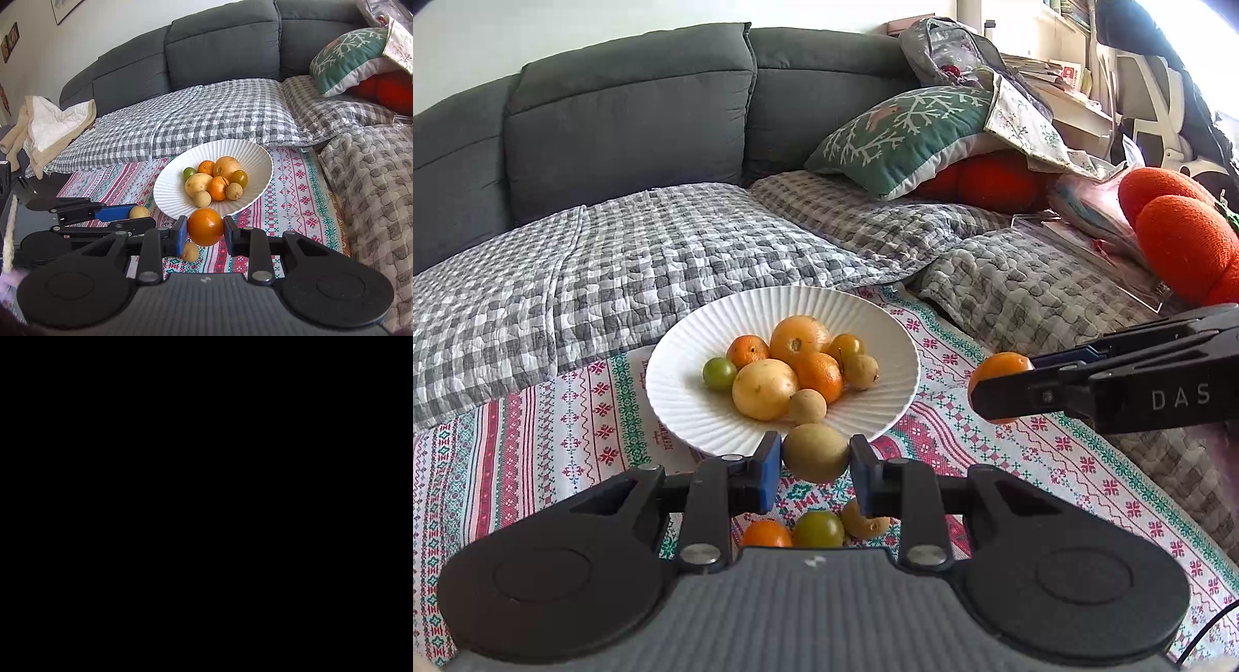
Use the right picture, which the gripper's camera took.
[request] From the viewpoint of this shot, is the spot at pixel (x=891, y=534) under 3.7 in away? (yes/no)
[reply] no
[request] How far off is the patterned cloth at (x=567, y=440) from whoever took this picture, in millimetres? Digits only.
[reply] 261
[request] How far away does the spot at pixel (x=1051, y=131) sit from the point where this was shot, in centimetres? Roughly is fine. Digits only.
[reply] 48
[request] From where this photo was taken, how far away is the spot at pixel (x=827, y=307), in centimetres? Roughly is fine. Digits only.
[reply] 37
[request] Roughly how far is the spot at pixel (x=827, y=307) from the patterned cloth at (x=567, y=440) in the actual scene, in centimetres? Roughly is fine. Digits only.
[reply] 26
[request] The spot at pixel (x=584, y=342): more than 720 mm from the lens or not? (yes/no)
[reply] no
